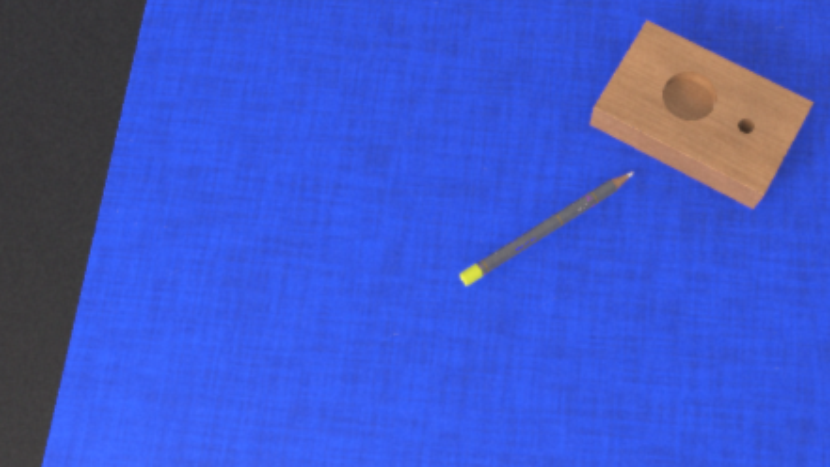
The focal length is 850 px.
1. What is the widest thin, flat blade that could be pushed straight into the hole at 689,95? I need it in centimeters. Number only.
3.6
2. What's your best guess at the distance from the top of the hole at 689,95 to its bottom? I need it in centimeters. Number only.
1.0
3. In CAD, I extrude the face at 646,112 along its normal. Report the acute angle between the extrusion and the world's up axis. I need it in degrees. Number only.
0
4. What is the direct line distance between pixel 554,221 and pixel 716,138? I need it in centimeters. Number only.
11.7
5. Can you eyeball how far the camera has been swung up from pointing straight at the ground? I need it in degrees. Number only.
20
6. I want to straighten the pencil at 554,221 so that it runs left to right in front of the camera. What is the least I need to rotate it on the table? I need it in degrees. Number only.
32
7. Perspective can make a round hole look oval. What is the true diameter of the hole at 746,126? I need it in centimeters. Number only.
1.1
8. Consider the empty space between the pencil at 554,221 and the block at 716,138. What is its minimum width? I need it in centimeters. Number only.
1.9
